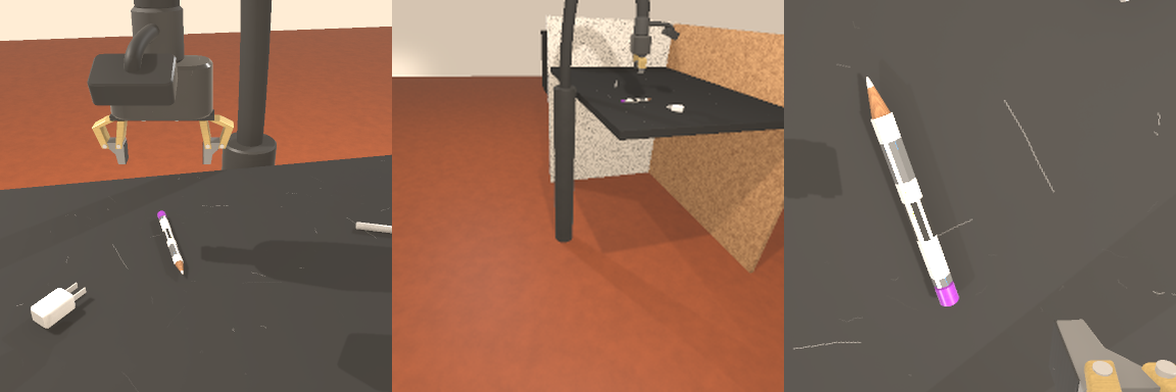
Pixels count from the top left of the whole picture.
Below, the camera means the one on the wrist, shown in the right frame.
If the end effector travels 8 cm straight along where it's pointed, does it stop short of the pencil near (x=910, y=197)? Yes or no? yes
